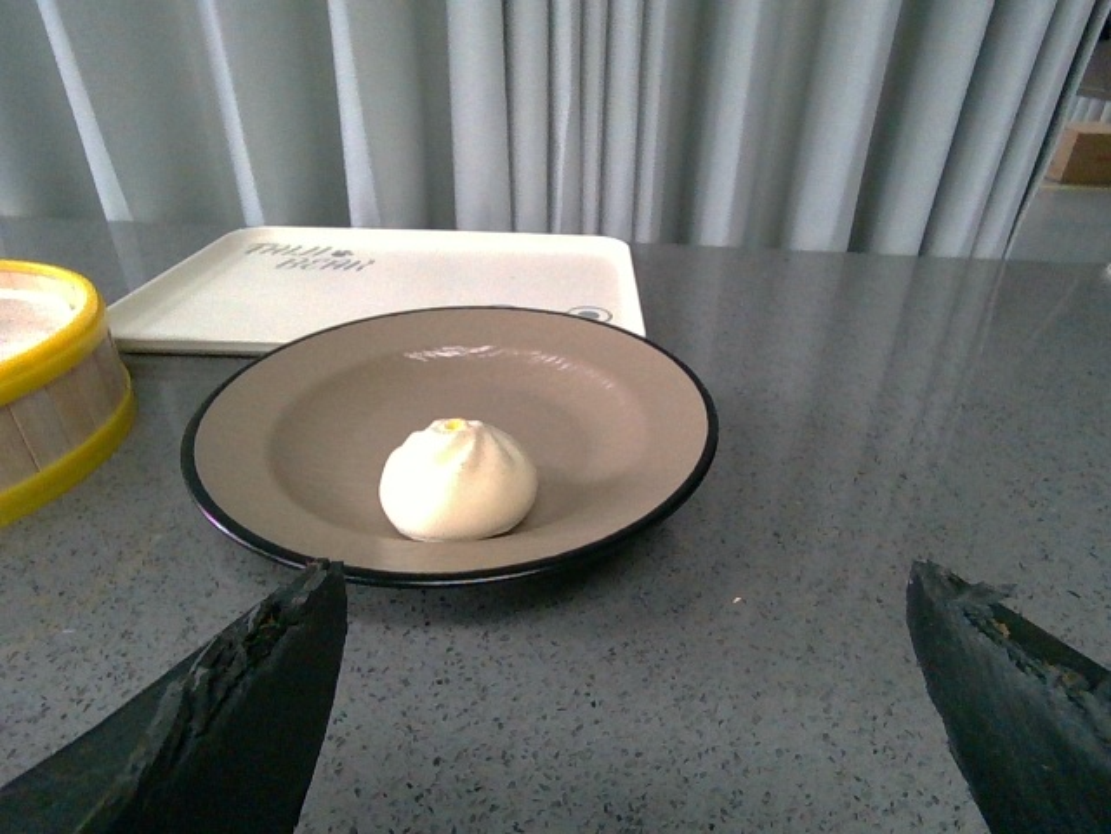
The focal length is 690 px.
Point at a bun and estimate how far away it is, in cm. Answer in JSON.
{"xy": [459, 482], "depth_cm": 23.7}
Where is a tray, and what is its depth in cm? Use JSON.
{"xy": [434, 278], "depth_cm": 60.8}
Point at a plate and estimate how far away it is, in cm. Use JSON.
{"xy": [591, 391], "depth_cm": 35.6}
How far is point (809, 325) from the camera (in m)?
0.527
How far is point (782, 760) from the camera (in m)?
0.212
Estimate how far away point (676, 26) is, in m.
0.610
